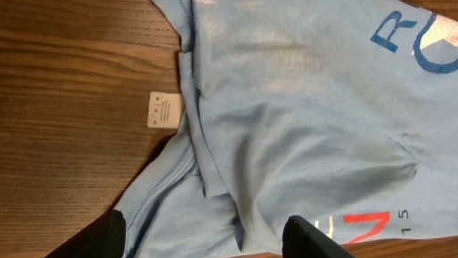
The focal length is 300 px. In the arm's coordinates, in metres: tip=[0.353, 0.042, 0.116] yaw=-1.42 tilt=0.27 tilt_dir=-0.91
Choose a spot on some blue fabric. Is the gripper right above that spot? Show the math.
Blue fabric: pixel (337, 133)
Spot straight below the gripper: (164, 114)
Gap right in the image ≈ 0.146 m
Gap up in the image ≈ -0.026 m
Image right, in the arm's axes = (cos(yaw), sin(yaw)) = (cos(-1.42), sin(-1.42)) = (0.150, -0.989)
Image up, in the arm's axes = (-sin(yaw), cos(yaw)) = (0.989, 0.150)
Move = gap right * image right + gap up * image up = 0.146 * (0.150, -0.989) + (-0.026) * (0.989, 0.150) = (-0.004, -0.148) m
Goal = tip + move = (0.353, 0.042) + (-0.004, -0.148) = (0.349, -0.106) m
Length of the move = sqrt((-0.004)^2 + (-0.148)^2) = 0.148 m
Lined up (within 0.02 m)? 0.148 >= 0.02, so no
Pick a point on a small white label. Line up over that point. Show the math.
Small white label: pixel (166, 102)
Spot straight below the gripper: (164, 114)
Gap right in the image ≈ 0.001 m
Gap up in the image ≈ 0.009 m
Image right, in the arm's axes = (cos(yaw), sin(yaw)) = (cos(-1.42), sin(-1.42)) = (0.150, -0.989)
Image up, in the arm's axes = (-sin(yaw), cos(yaw)) = (0.989, 0.150)
Move = gap right * image right + gap up * image up = 0.001 * (0.150, -0.989) + 0.009 * (0.989, 0.150) = (0.009, 0.000) m
Goal = tip + move = (0.353, 0.042) + (0.009, 0.000) = (0.362, 0.042) m
Length of the move = sqrt(0.009^2 + 0.000^2) = 0.009 m
Already lined up (within 0.02 m)? 0.009 < 0.02, so yes
